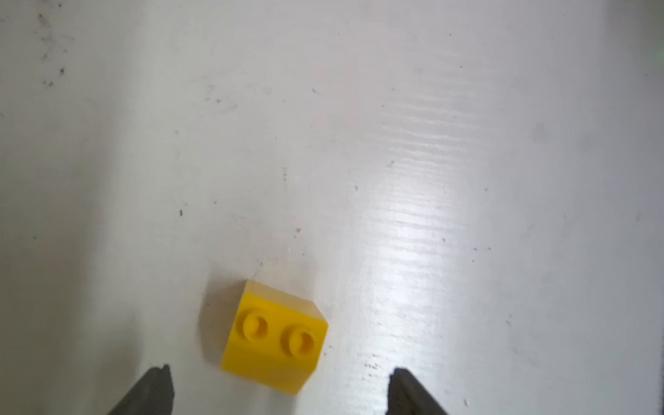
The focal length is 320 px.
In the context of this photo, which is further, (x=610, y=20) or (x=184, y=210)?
(x=610, y=20)

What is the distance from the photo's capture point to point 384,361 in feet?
0.48

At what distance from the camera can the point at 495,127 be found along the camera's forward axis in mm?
162

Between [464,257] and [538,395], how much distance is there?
65mm

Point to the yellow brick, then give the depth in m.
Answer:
(274, 340), 0.105 m

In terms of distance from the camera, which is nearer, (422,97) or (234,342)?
(234,342)

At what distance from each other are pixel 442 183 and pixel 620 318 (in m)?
0.10

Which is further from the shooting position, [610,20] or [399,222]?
[610,20]

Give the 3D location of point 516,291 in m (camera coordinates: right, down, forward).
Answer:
(0.080, 0.035, 0.160)

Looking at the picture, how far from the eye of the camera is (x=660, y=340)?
0.572ft

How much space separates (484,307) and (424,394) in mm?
83

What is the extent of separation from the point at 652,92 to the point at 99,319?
0.27m

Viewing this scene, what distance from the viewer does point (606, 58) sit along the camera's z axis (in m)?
0.18

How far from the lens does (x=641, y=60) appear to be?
7.14 inches

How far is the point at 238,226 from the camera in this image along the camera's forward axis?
134 millimetres

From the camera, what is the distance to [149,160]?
0.415 ft

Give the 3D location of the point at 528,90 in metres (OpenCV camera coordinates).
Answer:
(0.090, -0.051, 0.167)

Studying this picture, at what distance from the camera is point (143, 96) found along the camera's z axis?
12.7 cm
